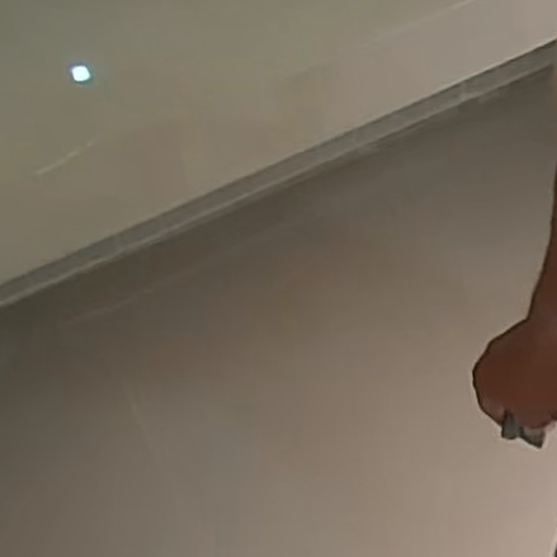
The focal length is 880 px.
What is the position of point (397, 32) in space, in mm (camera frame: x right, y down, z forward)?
(104, -214, 751)

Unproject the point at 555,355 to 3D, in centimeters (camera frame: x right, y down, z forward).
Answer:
(17.7, 4.9, 55.0)

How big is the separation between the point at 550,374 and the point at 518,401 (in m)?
0.045

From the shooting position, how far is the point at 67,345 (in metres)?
1.192

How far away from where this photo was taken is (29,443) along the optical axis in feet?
3.868

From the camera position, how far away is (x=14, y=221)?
1011 mm

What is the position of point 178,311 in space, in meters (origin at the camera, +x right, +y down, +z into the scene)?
(-0.131, 0.043, 1.209)

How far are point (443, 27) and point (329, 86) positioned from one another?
129 mm

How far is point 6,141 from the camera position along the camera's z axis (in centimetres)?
96.4

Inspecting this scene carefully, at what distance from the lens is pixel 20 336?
118.2 cm

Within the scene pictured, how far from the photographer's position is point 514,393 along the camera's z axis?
1.982 ft

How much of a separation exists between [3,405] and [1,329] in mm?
96

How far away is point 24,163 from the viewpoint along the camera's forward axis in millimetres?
980

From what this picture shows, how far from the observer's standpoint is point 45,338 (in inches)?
46.83

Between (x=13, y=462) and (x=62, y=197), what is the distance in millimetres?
376

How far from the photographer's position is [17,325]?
118.2 cm
